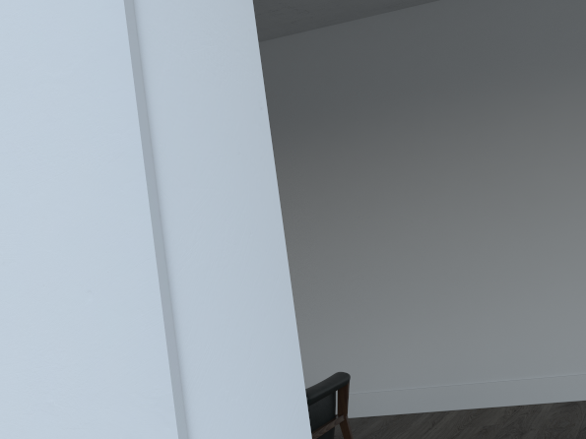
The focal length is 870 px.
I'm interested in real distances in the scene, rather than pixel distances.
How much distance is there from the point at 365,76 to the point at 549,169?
1673mm

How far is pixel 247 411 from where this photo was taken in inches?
46.5

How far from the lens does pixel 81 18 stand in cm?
151

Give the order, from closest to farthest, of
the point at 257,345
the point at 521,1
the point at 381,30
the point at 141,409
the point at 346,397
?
1. the point at 257,345
2. the point at 141,409
3. the point at 346,397
4. the point at 521,1
5. the point at 381,30

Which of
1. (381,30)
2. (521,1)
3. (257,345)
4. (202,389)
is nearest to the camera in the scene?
(202,389)

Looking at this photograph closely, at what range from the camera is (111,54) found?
149 cm

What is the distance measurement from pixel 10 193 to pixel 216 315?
0.61 metres

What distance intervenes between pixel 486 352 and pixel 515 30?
252 cm

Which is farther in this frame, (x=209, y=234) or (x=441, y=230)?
(x=441, y=230)

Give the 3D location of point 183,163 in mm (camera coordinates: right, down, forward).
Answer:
(-138, -71, 1119)

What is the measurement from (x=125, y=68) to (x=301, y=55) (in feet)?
19.5

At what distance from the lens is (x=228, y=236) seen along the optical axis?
3.94 feet

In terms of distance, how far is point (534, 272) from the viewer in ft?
21.5

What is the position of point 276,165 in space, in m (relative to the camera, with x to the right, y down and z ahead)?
(-0.14, -0.46, 7.43)

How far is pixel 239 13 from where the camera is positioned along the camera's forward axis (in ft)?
4.37

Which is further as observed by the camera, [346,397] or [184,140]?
[346,397]

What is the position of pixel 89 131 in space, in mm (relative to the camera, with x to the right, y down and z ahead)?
(-344, -150, 1511)

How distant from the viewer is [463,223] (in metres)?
6.78

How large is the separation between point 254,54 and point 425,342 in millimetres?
5809

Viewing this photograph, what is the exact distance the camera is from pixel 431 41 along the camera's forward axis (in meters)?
6.86

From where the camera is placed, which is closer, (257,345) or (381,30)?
(257,345)

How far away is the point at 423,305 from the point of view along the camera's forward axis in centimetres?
693

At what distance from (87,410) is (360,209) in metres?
5.69
